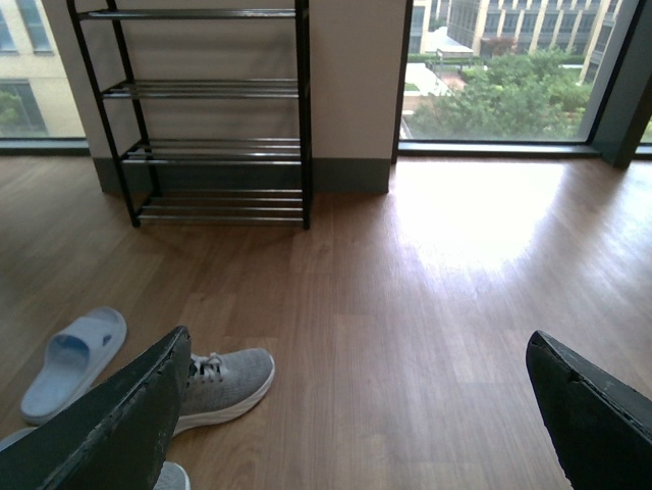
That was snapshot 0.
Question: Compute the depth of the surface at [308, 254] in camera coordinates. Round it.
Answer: It's roughly 99 cm from the lens.

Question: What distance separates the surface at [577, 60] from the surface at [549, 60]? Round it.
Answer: Looks like 10 cm.

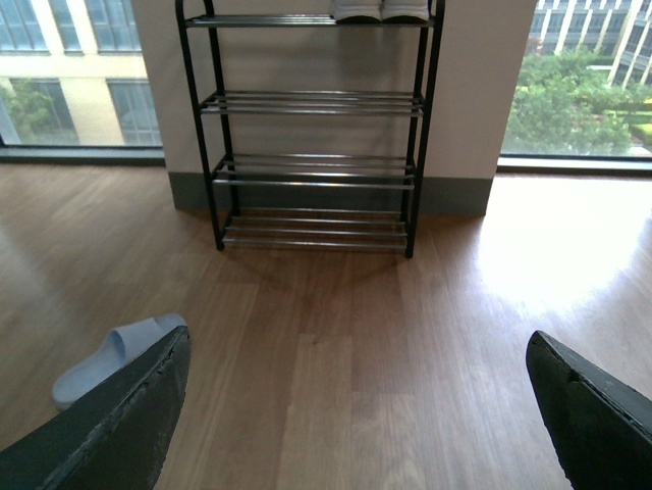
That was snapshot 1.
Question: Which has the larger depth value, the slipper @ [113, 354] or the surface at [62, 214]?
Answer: Probably the surface at [62, 214].

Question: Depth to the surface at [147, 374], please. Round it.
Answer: It's 8 cm away.

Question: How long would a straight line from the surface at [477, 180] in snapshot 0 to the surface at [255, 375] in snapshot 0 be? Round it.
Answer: Around 104 cm, point to point.

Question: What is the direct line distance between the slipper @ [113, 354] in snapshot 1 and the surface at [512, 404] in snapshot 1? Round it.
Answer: Estimated: 72 cm.

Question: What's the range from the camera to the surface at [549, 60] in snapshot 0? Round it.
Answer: Estimated at 142 cm.

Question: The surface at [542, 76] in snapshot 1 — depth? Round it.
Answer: I'd estimate 142 cm.

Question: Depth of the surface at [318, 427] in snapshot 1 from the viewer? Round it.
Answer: The depth is 63 cm.

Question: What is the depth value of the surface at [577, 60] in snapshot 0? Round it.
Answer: Estimated at 141 cm.

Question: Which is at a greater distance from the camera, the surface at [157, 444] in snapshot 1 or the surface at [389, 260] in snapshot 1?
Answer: The surface at [389, 260] in snapshot 1 lies farther out.

